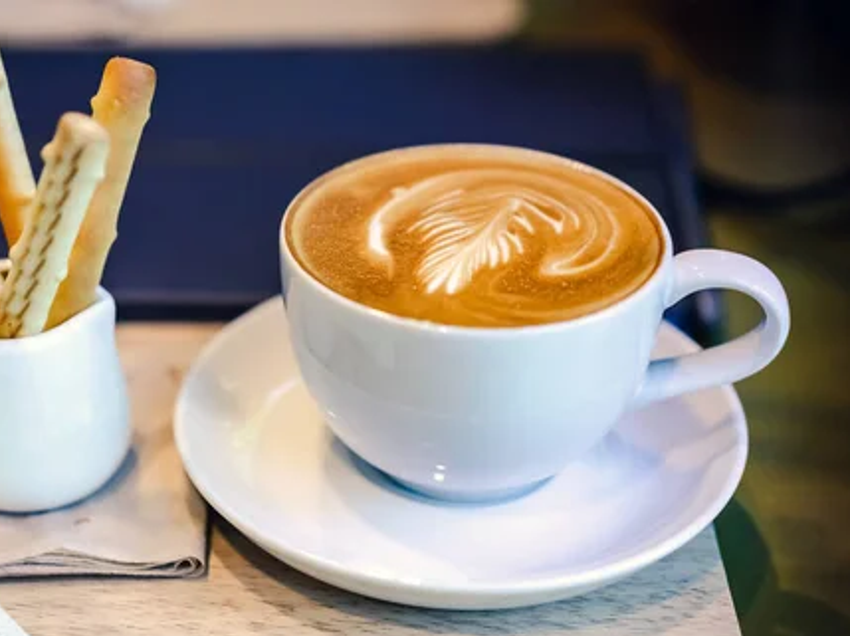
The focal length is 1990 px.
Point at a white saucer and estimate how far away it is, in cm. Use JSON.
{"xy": [444, 539], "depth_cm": 51.5}
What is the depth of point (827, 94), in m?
0.771
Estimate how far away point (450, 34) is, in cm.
78.3
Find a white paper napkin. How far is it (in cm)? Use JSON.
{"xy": [100, 522], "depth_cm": 52.7}
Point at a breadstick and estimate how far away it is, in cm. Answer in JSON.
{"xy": [102, 216], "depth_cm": 49.8}
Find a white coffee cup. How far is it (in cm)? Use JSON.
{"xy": [510, 373], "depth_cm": 47.5}
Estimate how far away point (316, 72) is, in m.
0.744
